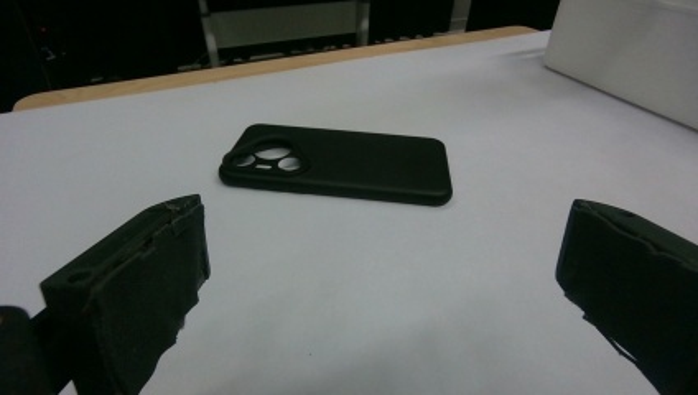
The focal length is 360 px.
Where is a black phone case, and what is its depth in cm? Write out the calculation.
Location: (359, 165)
Opposite edges: (229, 152), (449, 173)
Size in the image = √((449 - 229)² + (173 - 152)²) = 221 px
Actual size ≈ 16.0 cm
Depth = focal length · actual size / size in the image = 360 · 16.0 / 221 = 26.1 cm
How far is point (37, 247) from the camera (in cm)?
20.4
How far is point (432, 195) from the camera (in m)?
0.239
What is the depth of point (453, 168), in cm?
27.7
